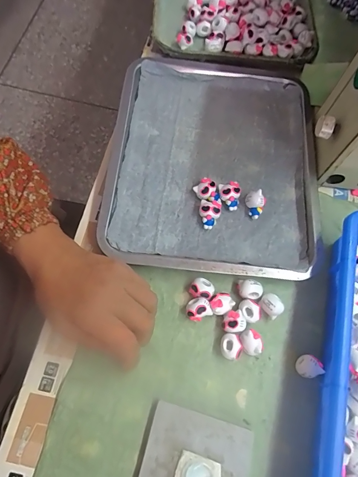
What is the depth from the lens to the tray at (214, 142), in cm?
41.8
